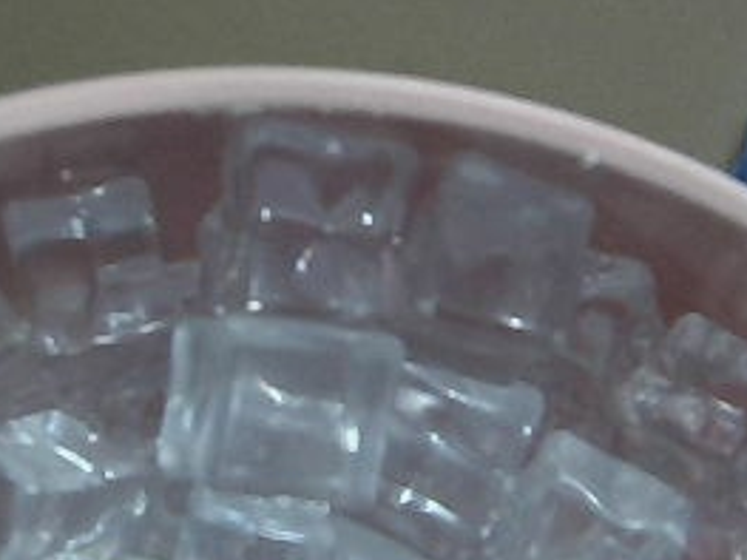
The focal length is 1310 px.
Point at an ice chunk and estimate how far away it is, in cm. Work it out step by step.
Location: (276, 399)
Opposite edges: (169, 393), (380, 422)
Span in pixels = sqrt((380 - 169)^2 + (422 - 393)^2) = 213 px
Physical span: about 2.7 cm
Depth = focal length * physical span / span in pixels = 1310 * 2.7 / 213 = 16.6 cm
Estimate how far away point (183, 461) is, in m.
0.17
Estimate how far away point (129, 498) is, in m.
0.18
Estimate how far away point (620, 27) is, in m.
0.22
